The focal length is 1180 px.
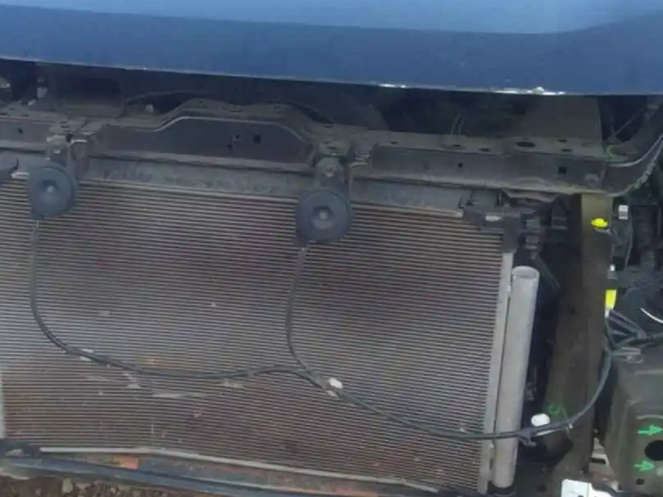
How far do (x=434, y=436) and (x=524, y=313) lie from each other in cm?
30

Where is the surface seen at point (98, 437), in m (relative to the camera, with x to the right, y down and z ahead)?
(-0.47, 0.38, 2.34)

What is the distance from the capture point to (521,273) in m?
2.07

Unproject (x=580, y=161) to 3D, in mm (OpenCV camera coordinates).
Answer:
(396, -140, 1940)

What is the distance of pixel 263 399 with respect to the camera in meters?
2.25

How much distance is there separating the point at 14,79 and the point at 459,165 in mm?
860

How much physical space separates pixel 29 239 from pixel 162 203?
0.28 meters

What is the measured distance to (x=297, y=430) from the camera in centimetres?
227

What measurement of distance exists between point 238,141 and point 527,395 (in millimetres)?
791

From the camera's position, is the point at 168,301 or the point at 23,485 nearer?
the point at 168,301

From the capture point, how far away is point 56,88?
218 centimetres

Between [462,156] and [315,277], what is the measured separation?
349 millimetres

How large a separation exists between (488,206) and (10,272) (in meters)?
0.90

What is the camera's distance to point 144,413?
2.30m

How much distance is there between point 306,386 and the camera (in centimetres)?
222

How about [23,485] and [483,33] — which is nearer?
[483,33]

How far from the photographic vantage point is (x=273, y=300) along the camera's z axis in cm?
215

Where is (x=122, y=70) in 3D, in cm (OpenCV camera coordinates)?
(-38, -33, 212)

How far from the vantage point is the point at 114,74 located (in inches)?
86.7

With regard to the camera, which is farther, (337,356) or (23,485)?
(23,485)

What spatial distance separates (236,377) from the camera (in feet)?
7.26

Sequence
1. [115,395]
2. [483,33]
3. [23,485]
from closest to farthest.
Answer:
1. [483,33]
2. [115,395]
3. [23,485]

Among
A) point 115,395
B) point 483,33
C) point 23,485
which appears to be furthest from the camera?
point 23,485
